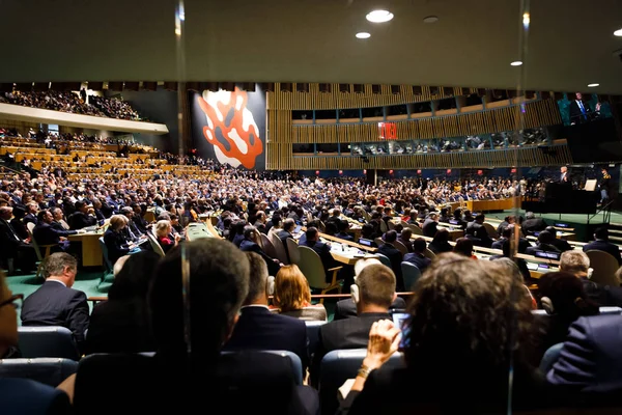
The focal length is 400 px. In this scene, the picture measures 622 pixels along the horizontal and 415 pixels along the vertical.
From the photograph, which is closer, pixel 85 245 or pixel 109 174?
pixel 85 245

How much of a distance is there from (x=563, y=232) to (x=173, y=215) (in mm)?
8457

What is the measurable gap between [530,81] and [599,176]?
10474 millimetres

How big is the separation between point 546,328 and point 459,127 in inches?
866

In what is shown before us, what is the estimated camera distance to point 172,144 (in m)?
30.9

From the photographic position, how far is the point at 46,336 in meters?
2.10

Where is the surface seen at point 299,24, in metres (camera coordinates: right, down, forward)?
(-0.09, -1.33, 2.90)

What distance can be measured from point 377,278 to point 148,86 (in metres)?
3.70

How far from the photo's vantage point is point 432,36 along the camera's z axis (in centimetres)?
316

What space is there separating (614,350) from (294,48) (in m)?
3.00

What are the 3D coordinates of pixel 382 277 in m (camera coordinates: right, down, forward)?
(0.38, 0.37, 2.12)

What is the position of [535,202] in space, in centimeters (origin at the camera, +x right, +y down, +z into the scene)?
(719, -15, 1280)

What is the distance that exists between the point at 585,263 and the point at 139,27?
3.85m

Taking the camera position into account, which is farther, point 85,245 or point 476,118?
point 476,118

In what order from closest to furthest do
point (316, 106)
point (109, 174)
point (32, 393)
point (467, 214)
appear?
point (32, 393) < point (467, 214) < point (109, 174) < point (316, 106)

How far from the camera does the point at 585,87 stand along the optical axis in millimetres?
5094

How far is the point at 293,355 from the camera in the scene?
1626 millimetres

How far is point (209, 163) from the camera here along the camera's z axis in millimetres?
27047

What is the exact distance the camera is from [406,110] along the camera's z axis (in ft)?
82.7

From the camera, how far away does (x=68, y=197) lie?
11016 millimetres

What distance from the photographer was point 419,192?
20.0m

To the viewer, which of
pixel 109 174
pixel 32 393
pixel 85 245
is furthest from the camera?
pixel 109 174

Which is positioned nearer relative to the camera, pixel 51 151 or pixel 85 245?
pixel 85 245
